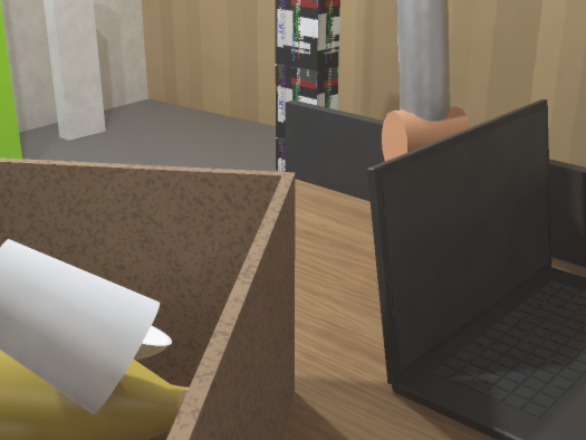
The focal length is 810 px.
dist the laptop near (501,298) to point (358,327)?
[1] 73 cm [2] 35 cm [3] 17 cm
[3]
What is the distance between point (165,308) and the cup near (58,322), measured point to point?
[1] 57 cm [2] 115 cm [3] 28 cm [4] 232 cm
[3]
The laptop near (501,298) — depth?
[1] 138 cm [2] 91 cm
[2]
What's the z-distance of point (212,199) from the camera?
[1] 151 cm [2] 70 cm
[2]
